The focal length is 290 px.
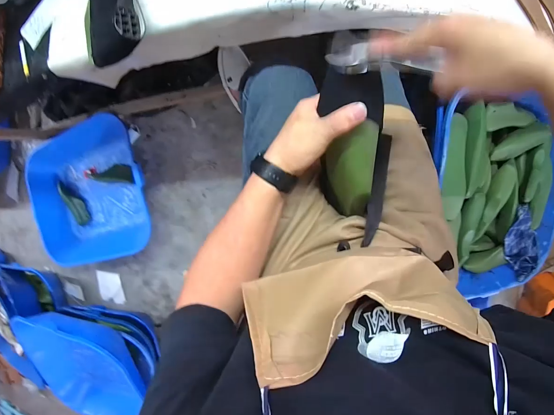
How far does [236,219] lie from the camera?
13.61 inches

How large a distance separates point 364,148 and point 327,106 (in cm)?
6.7

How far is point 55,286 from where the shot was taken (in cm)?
111.3

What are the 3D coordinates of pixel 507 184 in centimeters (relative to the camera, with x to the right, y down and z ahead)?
(61.9, -5.5, 58.7)

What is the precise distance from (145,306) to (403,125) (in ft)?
4.008

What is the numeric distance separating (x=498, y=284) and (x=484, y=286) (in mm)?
68

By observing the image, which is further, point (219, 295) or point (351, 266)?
point (219, 295)

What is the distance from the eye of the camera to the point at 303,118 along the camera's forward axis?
326 millimetres

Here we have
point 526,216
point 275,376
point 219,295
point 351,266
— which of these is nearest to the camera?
point 275,376

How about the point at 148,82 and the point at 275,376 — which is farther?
the point at 148,82

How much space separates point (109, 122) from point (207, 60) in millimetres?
458

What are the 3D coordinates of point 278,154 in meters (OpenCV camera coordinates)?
(0.002, -0.062, 0.337)

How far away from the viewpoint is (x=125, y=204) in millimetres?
1074

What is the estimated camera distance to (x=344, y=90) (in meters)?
0.284

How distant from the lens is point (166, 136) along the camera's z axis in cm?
100.2

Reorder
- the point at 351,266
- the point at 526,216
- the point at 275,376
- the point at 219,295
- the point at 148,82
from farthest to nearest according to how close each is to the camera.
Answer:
the point at 148,82 → the point at 526,216 → the point at 219,295 → the point at 351,266 → the point at 275,376

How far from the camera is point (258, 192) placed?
0.342 metres

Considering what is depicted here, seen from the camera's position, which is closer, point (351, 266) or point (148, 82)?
point (351, 266)

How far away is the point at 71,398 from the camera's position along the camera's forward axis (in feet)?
2.888

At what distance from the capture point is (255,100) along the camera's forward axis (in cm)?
43.4

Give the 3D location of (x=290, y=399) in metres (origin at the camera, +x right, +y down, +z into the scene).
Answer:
(0.013, 0.147, 0.185)

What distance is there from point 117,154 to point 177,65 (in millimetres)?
409

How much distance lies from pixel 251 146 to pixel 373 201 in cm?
20.3
